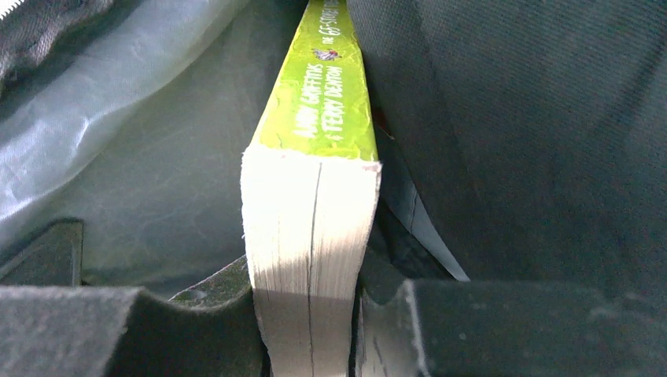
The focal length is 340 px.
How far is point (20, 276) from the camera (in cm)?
16.0
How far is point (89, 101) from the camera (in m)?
0.135
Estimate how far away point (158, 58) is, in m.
0.135
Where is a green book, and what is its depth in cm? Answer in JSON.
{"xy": [311, 166], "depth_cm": 5.9}
